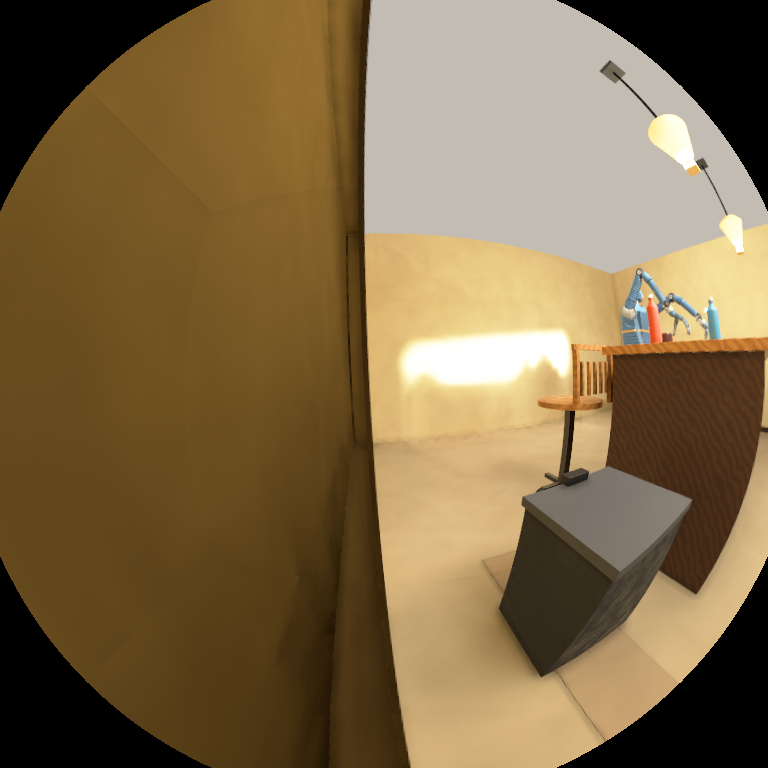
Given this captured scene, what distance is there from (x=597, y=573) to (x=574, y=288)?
4.538 m

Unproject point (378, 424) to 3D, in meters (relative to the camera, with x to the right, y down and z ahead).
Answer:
(-0.067, 0.494, 3.068)

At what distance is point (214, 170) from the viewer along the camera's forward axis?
171 millimetres

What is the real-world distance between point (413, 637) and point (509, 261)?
4084 millimetres

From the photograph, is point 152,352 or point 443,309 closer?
point 152,352

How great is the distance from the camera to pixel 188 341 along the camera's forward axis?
0.191 m

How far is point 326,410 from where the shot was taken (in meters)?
1.086

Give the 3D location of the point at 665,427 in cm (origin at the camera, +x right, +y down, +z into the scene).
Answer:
(115.0, 17.8, 56.0)

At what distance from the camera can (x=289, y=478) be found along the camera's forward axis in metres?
0.484

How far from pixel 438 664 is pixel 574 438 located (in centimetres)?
291.2

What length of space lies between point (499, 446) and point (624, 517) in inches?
92.45

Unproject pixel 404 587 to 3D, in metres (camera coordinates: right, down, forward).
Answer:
(0.085, 0.842, 0.812)

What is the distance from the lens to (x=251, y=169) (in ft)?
0.847

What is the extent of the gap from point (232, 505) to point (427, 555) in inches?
43.35

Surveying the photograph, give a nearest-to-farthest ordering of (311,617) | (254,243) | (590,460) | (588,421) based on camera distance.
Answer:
(254,243) → (311,617) → (590,460) → (588,421)

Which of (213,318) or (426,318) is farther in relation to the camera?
(426,318)

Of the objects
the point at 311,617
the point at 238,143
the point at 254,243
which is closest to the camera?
the point at 238,143

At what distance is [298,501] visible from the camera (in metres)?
0.522

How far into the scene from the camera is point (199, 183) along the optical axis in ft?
0.509

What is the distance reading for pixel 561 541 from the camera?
0.413 metres

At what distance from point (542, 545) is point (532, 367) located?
3.296 meters

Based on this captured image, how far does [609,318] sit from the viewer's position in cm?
334.1

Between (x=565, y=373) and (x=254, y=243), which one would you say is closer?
(x=254, y=243)
